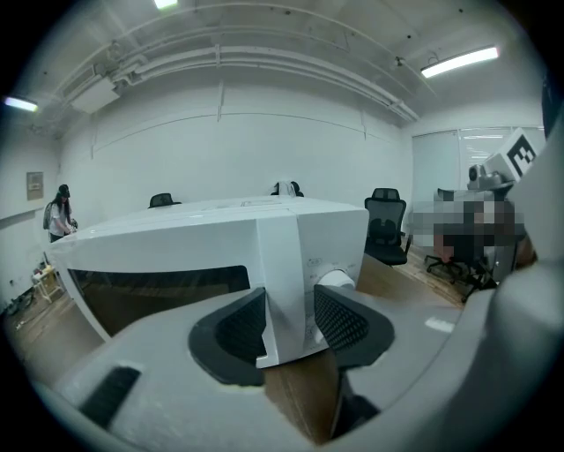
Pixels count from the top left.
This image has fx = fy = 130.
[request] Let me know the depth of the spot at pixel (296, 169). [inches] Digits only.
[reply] 72.6
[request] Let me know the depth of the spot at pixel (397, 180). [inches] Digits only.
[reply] 96.0
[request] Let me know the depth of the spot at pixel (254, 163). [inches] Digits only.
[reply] 66.3
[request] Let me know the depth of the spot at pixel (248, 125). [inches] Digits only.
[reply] 60.6
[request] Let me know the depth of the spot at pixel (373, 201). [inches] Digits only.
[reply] 60.5
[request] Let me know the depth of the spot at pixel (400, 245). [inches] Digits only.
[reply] 51.4
